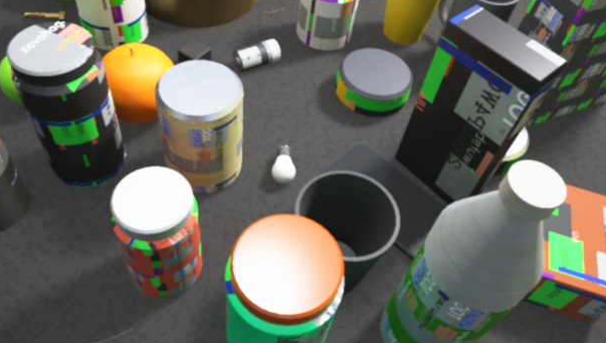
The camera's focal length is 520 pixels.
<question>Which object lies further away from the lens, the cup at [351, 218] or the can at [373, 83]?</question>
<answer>the can</answer>
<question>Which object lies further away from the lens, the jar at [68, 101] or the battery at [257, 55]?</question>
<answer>the battery</answer>
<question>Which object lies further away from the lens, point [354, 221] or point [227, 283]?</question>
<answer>point [354, 221]</answer>
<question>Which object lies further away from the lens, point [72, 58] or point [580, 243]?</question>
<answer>point [580, 243]</answer>
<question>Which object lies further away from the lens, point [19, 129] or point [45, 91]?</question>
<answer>point [19, 129]</answer>
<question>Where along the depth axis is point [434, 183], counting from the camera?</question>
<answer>52.7 centimetres</answer>
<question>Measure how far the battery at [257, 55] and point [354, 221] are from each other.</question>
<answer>24.7 centimetres</answer>
